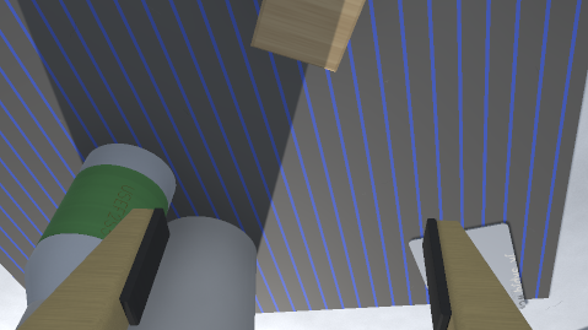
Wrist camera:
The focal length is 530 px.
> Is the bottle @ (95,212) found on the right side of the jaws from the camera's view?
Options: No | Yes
No
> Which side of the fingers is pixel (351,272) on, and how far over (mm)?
right 20 millimetres
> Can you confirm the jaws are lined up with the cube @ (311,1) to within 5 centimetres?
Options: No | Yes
Yes
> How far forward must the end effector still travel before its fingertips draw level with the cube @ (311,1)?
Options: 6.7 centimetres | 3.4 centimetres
6.7 centimetres
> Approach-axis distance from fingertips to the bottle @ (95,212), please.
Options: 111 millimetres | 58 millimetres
58 millimetres
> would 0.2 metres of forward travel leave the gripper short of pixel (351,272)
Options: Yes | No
No
